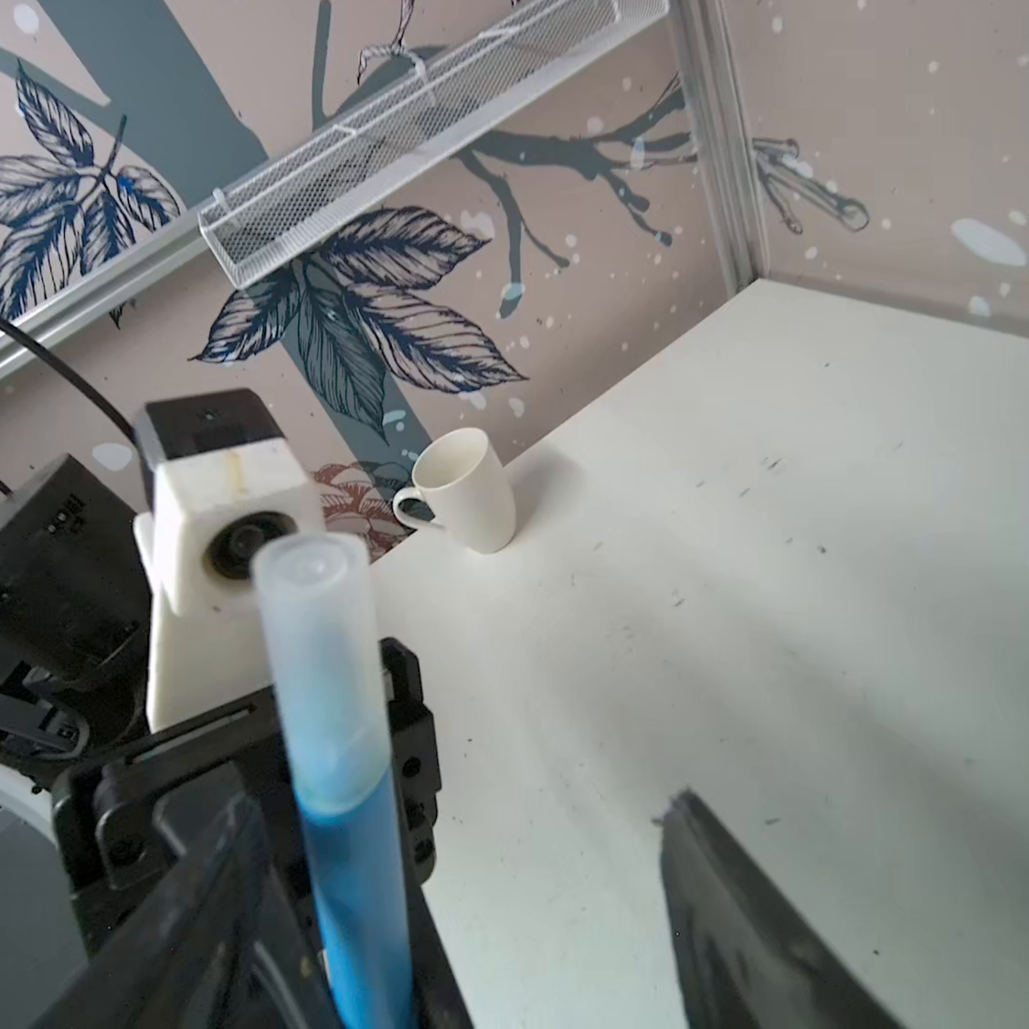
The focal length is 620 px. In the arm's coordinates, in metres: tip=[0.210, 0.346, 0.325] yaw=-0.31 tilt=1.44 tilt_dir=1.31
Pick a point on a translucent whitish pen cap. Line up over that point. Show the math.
Translucent whitish pen cap: at (311, 569)
Spot straight below the gripper: (465, 825)
Gap right in the picture ≈ -0.002 m
Gap up in the picture ≈ 0.009 m
Picture right, in the arm's axes = (cos(yaw), sin(yaw)) = (cos(-0.31), sin(-0.31)) = (0.952, -0.305)
Picture up, in the arm's axes = (-sin(yaw), cos(yaw)) = (0.305, 0.952)
Move = gap right × picture right + gap up × picture up = -0.002 × (0.952, -0.305) + 0.009 × (0.305, 0.952) = (0.001, 0.009) m
Goal = tip + move = (0.210, 0.346) + (0.001, 0.009) = (0.211, 0.355) m
Length of the move = √(0.001² + 0.009²) = 0.009 m
Lined up before moving (within 0.02 m)? 0.009 < 0.02, so yes
